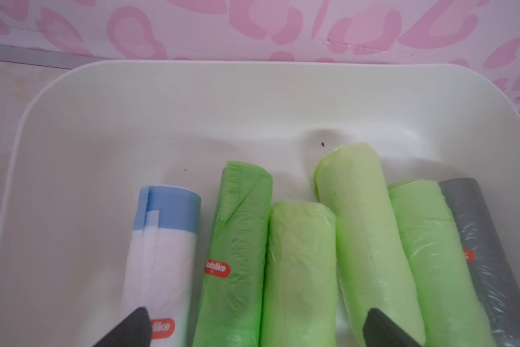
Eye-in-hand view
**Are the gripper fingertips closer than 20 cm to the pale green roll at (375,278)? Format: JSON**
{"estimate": true}

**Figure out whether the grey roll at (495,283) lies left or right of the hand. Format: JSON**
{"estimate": "right"}

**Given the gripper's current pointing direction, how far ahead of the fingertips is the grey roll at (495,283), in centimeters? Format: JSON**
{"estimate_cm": 6.1}

